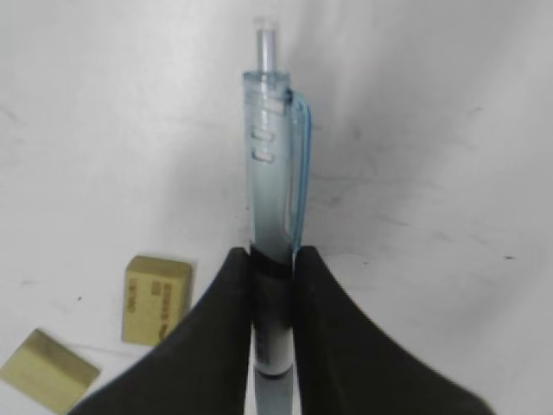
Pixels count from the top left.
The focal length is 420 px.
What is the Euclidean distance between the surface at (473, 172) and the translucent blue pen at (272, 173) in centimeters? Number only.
9.7
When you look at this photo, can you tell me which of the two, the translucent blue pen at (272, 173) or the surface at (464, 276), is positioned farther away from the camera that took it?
surface at (464, 276)
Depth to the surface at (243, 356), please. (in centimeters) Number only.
9.0
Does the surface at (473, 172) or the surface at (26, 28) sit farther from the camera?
surface at (473, 172)
